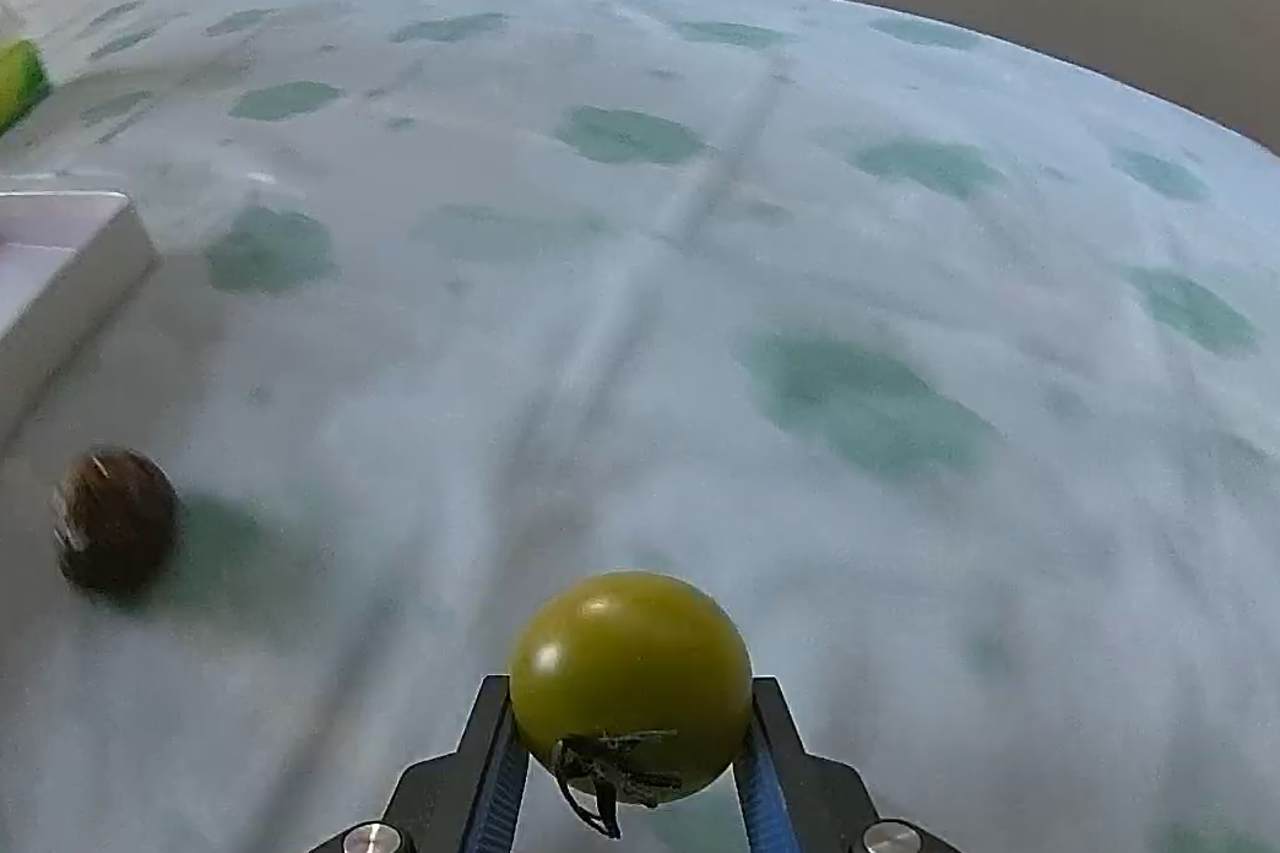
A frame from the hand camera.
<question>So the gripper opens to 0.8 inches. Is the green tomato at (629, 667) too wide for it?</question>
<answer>Yes.</answer>
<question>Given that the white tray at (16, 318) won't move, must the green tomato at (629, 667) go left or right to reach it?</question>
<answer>Left.</answer>
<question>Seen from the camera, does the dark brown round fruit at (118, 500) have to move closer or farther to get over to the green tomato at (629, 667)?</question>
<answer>Closer.</answer>
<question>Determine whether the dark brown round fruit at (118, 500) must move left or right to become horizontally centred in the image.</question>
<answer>Right.</answer>
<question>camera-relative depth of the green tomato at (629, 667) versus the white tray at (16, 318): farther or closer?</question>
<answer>Closer.</answer>
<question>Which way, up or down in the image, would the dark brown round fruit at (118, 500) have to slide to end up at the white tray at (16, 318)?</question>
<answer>Up.</answer>
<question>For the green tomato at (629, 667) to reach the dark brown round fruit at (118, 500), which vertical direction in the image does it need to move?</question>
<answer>Up.</answer>
